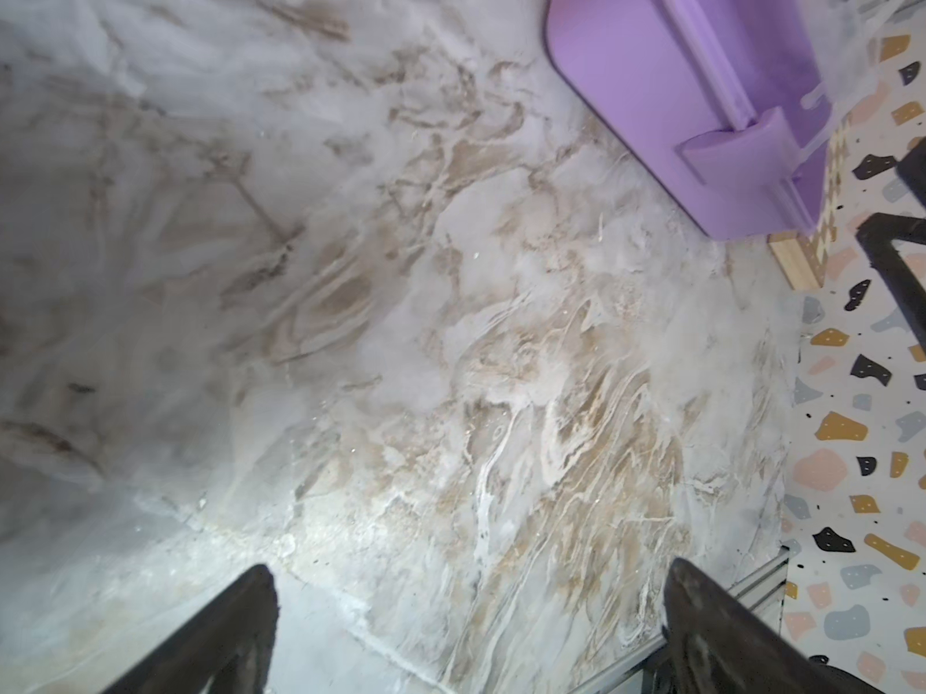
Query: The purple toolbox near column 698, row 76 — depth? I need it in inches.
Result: 7.7
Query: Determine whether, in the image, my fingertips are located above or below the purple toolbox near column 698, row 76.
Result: below
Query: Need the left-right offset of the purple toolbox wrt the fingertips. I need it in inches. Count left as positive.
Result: -4.5
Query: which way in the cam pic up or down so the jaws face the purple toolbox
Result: up
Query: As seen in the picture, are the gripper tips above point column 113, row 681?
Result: yes
